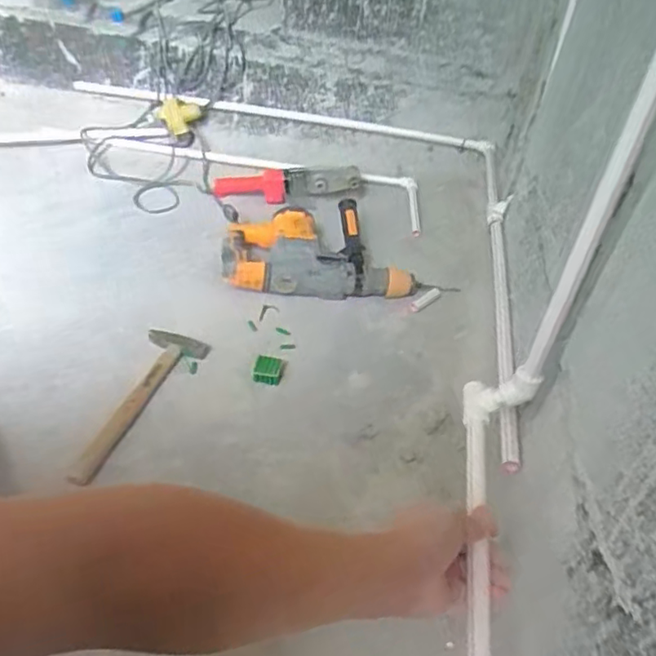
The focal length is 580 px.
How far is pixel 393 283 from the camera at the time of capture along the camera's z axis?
112.6 centimetres

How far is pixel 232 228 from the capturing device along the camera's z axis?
1.164 m

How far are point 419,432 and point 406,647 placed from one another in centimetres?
30.5

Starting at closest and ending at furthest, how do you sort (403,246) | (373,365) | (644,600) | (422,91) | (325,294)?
(644,600) → (373,365) → (325,294) → (403,246) → (422,91)

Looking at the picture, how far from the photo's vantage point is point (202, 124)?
1532mm

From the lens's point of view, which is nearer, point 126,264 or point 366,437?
point 366,437

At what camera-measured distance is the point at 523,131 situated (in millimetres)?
1089

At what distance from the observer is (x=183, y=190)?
1.357m

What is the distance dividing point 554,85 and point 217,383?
28.13 inches

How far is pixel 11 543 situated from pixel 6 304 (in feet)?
2.915

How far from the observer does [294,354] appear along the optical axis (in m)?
0.983

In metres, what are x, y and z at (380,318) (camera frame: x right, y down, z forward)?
(0.099, -0.018, 1.092)

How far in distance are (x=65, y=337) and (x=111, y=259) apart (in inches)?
9.49

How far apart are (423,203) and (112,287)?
87.5 centimetres

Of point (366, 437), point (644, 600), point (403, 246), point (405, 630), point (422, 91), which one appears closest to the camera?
point (644, 600)

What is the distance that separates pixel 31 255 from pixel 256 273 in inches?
18.38

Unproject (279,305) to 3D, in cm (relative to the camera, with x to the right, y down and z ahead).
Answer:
(-8.9, -4.1, 107.1)

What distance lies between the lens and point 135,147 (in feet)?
4.903

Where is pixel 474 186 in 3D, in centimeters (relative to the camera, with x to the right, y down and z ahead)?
(38.9, -37.6, 154.7)

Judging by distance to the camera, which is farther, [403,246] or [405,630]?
[403,246]

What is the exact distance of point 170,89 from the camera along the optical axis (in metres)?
1.543

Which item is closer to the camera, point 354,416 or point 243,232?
point 354,416

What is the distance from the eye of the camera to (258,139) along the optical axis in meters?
1.567
